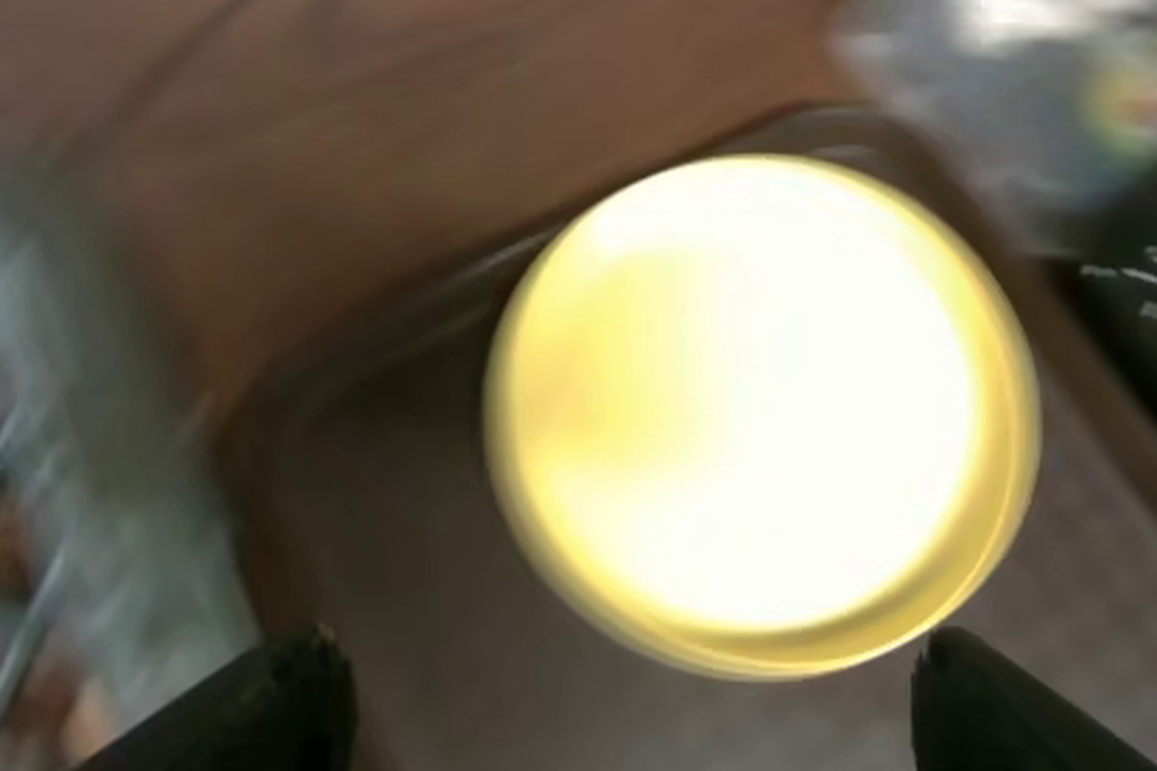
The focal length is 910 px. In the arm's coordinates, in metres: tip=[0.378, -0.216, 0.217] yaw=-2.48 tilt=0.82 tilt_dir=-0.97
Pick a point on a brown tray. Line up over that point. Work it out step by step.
Brown tray: pixel (546, 741)
Where the gripper would land: (587, 686)
Gap right in the image ≈ -0.013 m
Gap up in the image ≈ -0.017 m
Image right, in the arm's axes = (cos(yaw), sin(yaw)) = (cos(-2.48), sin(-2.48)) = (-0.789, -0.614)
Image up, in the arm's axes = (-sin(yaw), cos(yaw)) = (0.614, -0.789)
Move = gap right × image right + gap up × image up = -0.013 × (-0.789, -0.614) + (-0.017) × (0.614, -0.789) = (0.000, 0.021) m
New position = tip + move = (0.378, -0.216) + (0.000, 0.021) = (0.378, -0.195) m
Distance to move = √(0.000² + 0.021²) = 0.021 m
Lined up before moving (within 0.02 m)? 0.021 ≥ 0.02, so no
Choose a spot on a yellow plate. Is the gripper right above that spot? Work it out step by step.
Yellow plate: pixel (764, 398)
Where the gripper would land: (587, 686)
Gap right in the image ≈ 0.062 m
Gap up in the image ≈ 0.101 m
Image right, in the arm's axes = (cos(yaw), sin(yaw)) = (cos(-2.48), sin(-2.48)) = (-0.789, -0.614)
Image up, in the arm's axes = (-sin(yaw), cos(yaw)) = (0.614, -0.789)
Move = gap right × image right + gap up × image up = 0.062 × (-0.789, -0.614) + 0.101 × (0.614, -0.789) = (0.013, -0.118) m
New position = tip + move = (0.378, -0.216) + (0.013, -0.118) = (0.391, -0.334) m
Distance to move = √(0.013² + (-0.118)²) = 0.119 m
Lined up (within 0.02 m)? 0.119 ≥ 0.02, so no
